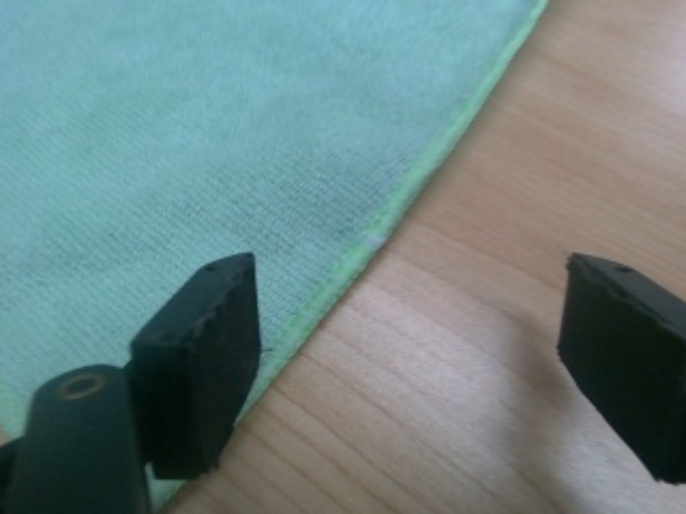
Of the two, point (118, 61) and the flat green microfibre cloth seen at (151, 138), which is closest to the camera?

The flat green microfibre cloth seen at (151, 138) is closest.

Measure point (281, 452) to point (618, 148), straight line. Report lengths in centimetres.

12.7 centimetres

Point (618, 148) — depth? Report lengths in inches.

I'd estimate 5.3 inches.

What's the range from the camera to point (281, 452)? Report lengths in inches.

Somewhere near 4.2 inches.

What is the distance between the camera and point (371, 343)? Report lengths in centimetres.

That's 11.5 centimetres.

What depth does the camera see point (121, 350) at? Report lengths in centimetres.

Approximately 10.1 centimetres.

